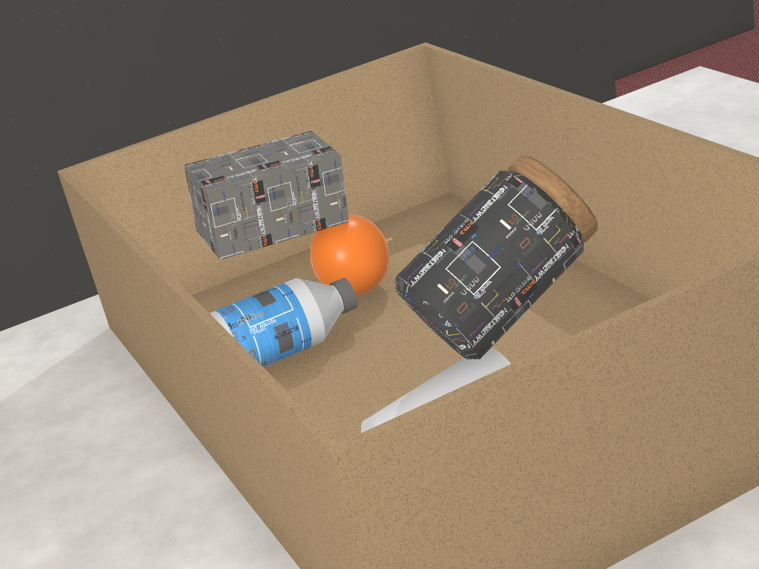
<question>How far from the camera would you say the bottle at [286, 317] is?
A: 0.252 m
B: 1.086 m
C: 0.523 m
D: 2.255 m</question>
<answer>B: 1.086 m</answer>
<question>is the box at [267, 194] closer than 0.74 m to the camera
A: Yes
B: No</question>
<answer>B: No</answer>
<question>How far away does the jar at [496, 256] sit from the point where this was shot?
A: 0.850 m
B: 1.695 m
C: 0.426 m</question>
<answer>A: 0.850 m</answer>
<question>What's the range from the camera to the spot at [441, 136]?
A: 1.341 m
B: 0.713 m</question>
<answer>A: 1.341 m</answer>
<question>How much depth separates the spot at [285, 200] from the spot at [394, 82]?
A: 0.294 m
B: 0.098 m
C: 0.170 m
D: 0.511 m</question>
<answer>C: 0.170 m</answer>
